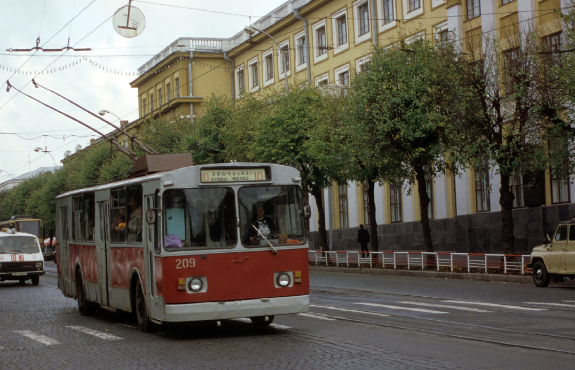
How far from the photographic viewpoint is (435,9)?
130 ft

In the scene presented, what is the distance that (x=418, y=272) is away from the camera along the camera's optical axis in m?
28.5

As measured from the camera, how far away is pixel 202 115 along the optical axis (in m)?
53.4

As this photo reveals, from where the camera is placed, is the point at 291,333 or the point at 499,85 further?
the point at 499,85

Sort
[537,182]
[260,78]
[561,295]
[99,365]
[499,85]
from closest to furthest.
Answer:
[99,365] → [561,295] → [499,85] → [537,182] → [260,78]

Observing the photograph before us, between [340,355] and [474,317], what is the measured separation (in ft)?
16.0

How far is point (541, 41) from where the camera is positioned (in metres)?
25.6

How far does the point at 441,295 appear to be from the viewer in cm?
1992

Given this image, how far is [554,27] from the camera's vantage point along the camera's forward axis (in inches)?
1204

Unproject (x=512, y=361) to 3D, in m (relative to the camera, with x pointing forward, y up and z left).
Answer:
(9.56, -1.98, -2.52)

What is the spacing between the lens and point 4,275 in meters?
31.5

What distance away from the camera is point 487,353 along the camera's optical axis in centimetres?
1021

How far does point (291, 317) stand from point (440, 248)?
2415 centimetres

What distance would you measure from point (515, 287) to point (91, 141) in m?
61.2

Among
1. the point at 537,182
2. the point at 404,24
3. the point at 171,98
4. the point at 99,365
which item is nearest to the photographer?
the point at 99,365

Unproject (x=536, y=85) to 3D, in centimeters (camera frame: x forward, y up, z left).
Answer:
(2468, 287, -718)

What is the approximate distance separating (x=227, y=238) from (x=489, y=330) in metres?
4.10

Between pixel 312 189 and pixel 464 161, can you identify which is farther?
pixel 312 189

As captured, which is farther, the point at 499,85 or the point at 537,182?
the point at 537,182

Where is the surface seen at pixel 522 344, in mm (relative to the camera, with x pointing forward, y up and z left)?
(10943, -2038, -3019)

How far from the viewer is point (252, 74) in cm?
5997

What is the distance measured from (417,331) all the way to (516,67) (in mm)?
14637

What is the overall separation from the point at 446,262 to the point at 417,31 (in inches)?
438
